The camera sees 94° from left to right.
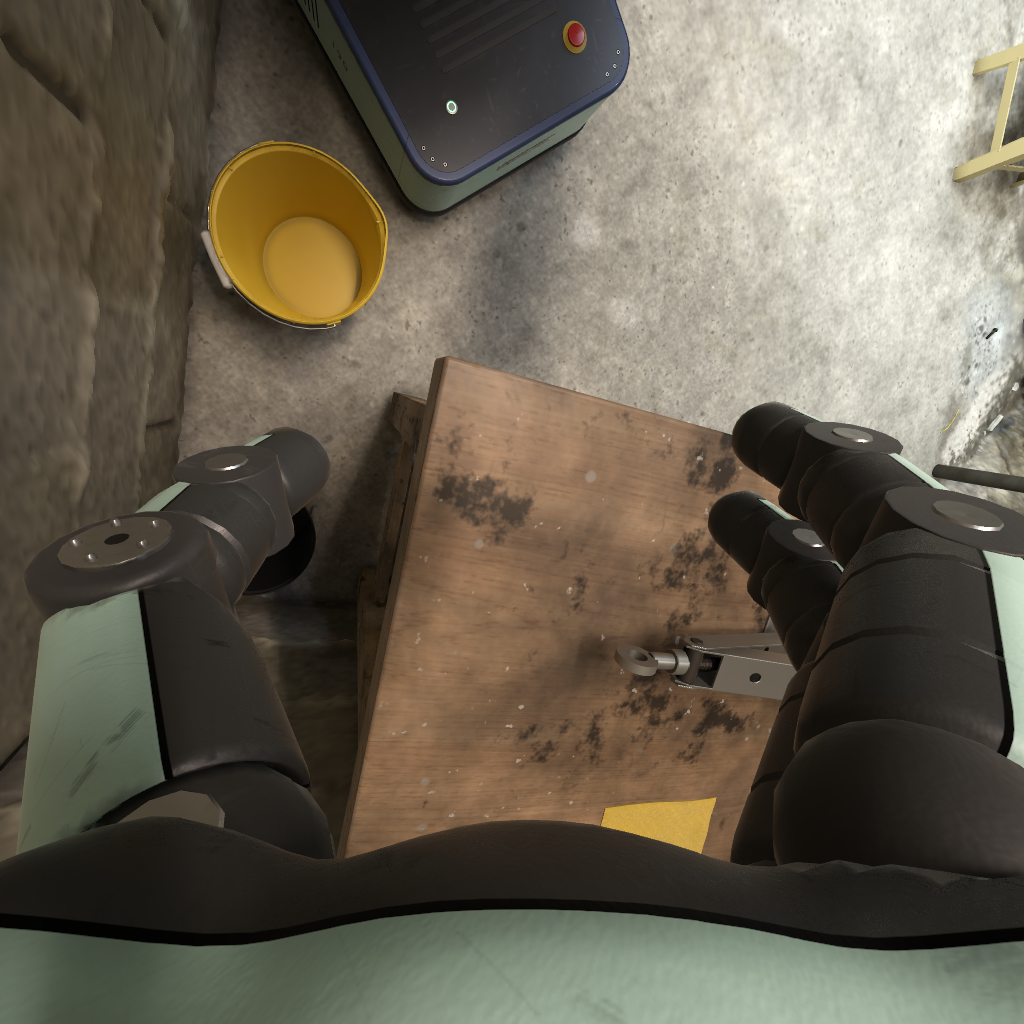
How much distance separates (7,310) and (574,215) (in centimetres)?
111.6

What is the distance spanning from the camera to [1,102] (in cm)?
44.4

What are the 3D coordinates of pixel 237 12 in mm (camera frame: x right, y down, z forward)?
(-526, -957, 903)

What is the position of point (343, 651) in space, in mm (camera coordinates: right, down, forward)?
(-379, 314, 1061)

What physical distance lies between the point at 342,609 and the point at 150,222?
0.887 meters

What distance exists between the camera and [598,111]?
114.3 cm

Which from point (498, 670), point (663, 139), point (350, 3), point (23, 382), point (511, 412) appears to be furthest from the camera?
point (663, 139)

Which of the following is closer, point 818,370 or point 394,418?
point 394,418

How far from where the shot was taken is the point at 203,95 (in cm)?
88.5

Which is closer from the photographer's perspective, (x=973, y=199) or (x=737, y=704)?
(x=737, y=704)

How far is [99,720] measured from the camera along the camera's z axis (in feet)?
0.182

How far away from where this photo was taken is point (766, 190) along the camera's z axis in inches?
52.38

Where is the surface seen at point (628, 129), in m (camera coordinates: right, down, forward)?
(0.290, -0.954, 1.175)

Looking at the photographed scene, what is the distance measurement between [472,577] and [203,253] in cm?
103.5

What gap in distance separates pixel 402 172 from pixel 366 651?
0.924 m

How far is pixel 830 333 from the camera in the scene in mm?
1530

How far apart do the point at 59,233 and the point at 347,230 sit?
566 millimetres

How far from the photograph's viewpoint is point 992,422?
1886 millimetres

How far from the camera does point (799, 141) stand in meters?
1.322

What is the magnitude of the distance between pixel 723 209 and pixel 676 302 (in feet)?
0.898

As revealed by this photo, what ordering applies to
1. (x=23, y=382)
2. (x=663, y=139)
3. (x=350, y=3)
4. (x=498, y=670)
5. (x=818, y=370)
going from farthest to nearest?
1. (x=818, y=370)
2. (x=663, y=139)
3. (x=350, y=3)
4. (x=23, y=382)
5. (x=498, y=670)

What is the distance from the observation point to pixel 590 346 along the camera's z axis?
1.294 meters

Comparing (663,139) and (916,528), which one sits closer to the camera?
(916,528)
